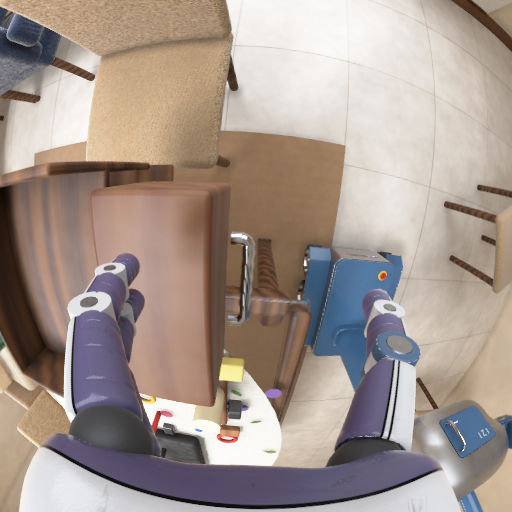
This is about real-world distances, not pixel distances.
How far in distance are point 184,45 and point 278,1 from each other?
0.88 meters

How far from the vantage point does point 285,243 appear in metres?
1.17

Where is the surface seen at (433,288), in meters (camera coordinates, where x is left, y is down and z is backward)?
(-1.266, 0.232, -1.287)

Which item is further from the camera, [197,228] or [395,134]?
[395,134]

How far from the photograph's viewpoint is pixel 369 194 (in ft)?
3.57

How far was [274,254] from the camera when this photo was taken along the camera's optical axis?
1194 mm

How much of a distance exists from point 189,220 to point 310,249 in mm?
917

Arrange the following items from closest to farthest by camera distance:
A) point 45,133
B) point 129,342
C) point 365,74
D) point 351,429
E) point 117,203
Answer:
point 351,429, point 129,342, point 117,203, point 365,74, point 45,133

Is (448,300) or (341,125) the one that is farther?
(448,300)

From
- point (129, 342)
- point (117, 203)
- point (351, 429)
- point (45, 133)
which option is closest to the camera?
point (351, 429)

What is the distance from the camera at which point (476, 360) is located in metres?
1.60

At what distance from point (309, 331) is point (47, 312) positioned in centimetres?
112.0

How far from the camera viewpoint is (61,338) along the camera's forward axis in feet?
0.83

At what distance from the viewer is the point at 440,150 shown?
970 mm

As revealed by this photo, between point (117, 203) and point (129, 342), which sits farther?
point (117, 203)

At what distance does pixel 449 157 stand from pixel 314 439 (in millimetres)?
2924

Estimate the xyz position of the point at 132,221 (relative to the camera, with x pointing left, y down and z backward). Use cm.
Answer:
(9.5, -2.7, -15.8)

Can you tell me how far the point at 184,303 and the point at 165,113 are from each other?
24.04 inches

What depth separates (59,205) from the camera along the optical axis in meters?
0.18

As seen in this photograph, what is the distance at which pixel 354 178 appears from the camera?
1.06 metres

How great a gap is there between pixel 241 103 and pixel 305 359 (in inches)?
63.41

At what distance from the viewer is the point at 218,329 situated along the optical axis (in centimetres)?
24.9

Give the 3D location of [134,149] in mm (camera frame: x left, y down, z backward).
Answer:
(366, -321, -574)
